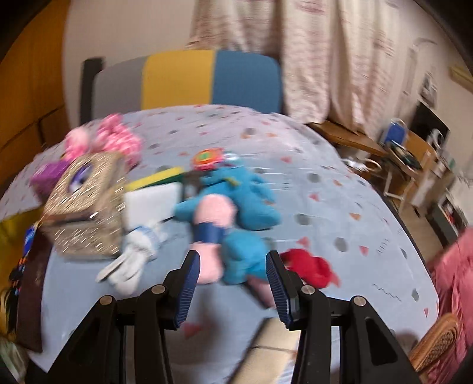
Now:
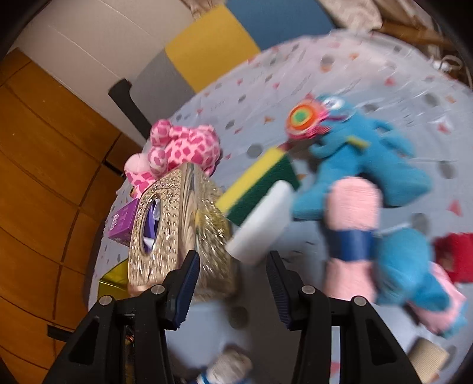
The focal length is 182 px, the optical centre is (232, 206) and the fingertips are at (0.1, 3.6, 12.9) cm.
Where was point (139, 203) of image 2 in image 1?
[73, 162]
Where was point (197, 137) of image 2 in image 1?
[133, 140]
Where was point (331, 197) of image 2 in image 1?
[200, 203]
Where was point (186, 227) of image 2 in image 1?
[105, 187]
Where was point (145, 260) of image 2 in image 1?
[67, 197]
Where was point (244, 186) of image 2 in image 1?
[144, 183]
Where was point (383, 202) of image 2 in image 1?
[236, 216]
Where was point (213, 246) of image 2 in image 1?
[113, 211]
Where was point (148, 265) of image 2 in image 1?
[69, 200]
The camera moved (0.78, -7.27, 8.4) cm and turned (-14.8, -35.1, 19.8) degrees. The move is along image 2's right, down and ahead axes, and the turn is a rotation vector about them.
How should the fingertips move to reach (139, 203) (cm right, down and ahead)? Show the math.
Match in image 1: (73, 162)
Lens distortion: too large to triangulate
Estimated depth: about 24.9 cm
Right of the camera: about -14.0 cm
Down from the camera: about -0.4 cm
Offset = (right, down, depth) - fingertips = (-14.0, -0.4, 24.9) - (0.1, 3.6, 12.9) = (-14.1, -4.0, 12.0) cm
Would the fingertips close on that exact spot? no
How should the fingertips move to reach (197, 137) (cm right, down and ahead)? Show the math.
Match in image 1: (133, 140)
Lens distortion: too large to triangulate
Estimated depth: about 29.9 cm
Right of the camera: about -6.1 cm
Down from the camera: about -12.2 cm
Offset = (right, down, depth) - fingertips = (-6.1, -12.2, 29.9) - (0.1, 3.6, 12.9) = (-6.2, -15.8, 17.0) cm
Would the fingertips close on that exact spot? no
